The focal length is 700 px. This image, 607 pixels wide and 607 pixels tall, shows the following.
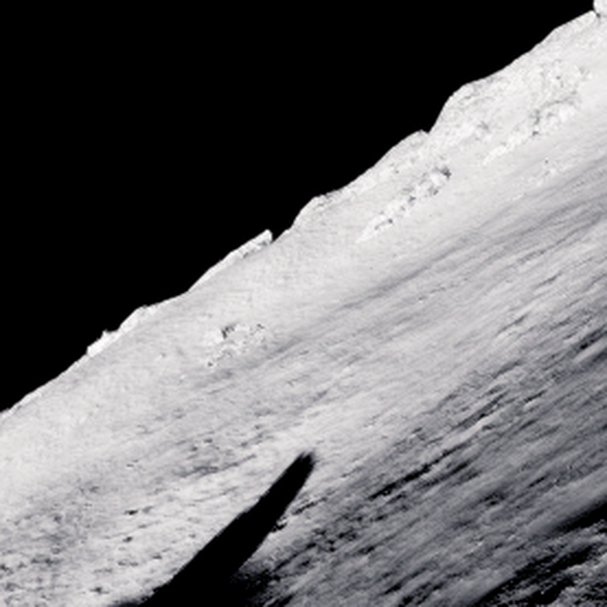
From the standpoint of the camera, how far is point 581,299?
22022 millimetres

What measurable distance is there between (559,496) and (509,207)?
2110 inches

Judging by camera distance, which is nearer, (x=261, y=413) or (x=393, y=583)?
(x=393, y=583)

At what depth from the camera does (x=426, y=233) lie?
6784cm

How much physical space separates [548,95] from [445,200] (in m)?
17.3

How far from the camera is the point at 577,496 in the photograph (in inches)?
311

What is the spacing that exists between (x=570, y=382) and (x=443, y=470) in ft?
12.1

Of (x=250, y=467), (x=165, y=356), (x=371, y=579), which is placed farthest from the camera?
(x=165, y=356)

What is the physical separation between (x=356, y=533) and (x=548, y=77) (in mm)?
68168

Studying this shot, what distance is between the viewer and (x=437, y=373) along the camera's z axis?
29.7 meters

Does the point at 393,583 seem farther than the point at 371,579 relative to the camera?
No

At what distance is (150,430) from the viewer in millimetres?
58512

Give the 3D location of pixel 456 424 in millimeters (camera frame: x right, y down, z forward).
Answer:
(4379, 3254, 20117)

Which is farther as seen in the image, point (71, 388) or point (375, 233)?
point (71, 388)

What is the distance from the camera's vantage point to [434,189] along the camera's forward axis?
2910 inches

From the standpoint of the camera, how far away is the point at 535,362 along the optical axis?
19085 mm

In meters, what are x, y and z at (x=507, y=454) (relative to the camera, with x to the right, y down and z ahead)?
(3.63, 2.58, 12.63)

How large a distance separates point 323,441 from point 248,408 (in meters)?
13.8

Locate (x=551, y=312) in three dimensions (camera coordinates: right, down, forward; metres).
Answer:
(8.69, 0.24, 24.10)

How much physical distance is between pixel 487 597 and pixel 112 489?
42947 mm

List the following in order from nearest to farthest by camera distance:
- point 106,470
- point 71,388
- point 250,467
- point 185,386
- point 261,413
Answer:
point 250,467 → point 261,413 → point 106,470 → point 185,386 → point 71,388

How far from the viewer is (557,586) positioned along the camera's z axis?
6207 mm

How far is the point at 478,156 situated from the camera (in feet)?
244
